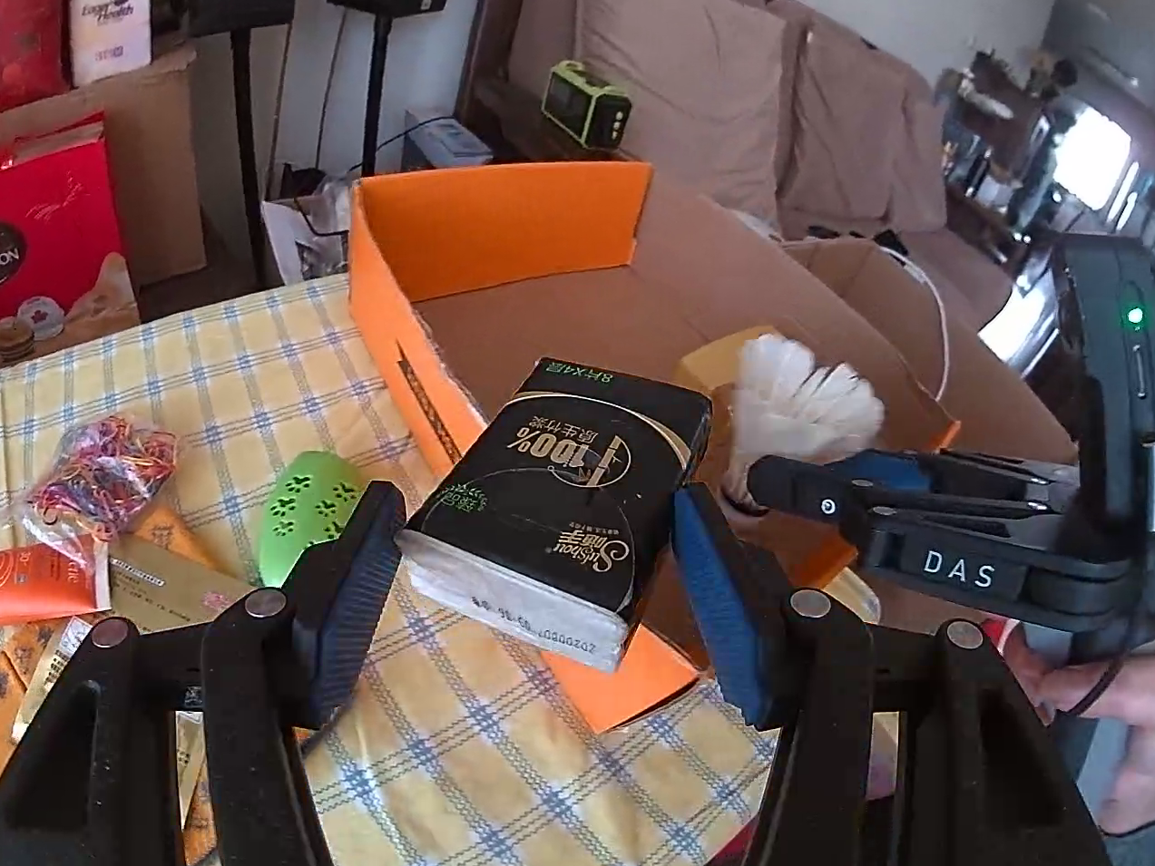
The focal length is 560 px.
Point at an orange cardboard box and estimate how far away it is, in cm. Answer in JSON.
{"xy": [396, 311], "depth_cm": 24.5}
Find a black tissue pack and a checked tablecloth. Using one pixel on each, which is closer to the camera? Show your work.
Black tissue pack: at (569, 492), depth ≈ 11.3 cm
Checked tablecloth: at (451, 792), depth ≈ 16.2 cm
Comparison: 11.3 < 16.2
Closer: black tissue pack
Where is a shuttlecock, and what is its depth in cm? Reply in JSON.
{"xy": [805, 402], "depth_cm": 21.0}
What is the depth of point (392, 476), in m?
0.270
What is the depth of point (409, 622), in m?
0.216
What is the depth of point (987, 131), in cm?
185.4
